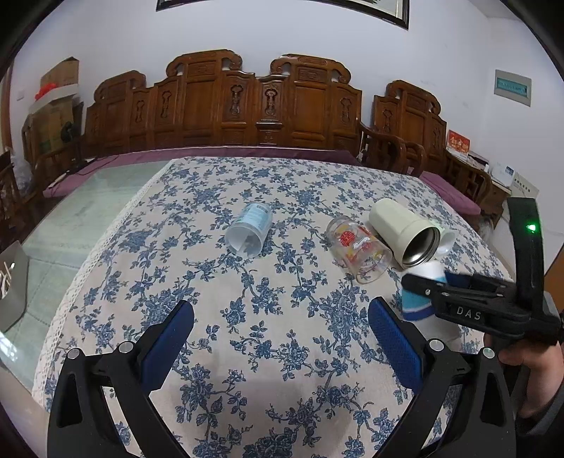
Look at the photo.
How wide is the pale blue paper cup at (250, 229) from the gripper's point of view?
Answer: About 5.4 cm.
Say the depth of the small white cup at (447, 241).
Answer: About 36.2 cm.
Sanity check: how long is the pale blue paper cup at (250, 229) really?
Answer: About 8.9 cm.
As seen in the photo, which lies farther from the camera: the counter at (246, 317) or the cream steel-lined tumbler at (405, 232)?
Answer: The cream steel-lined tumbler.
